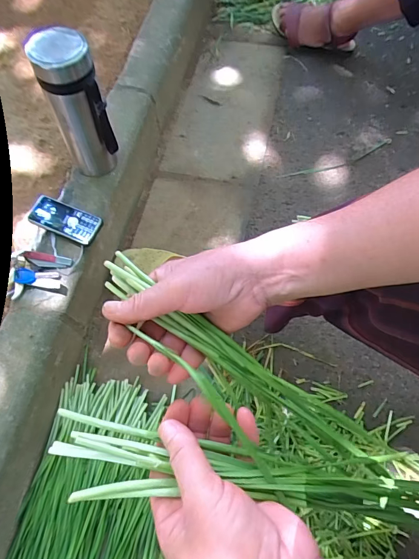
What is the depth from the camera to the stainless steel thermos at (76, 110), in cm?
60.4
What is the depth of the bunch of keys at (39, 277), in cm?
61.6
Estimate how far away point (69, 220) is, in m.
0.642
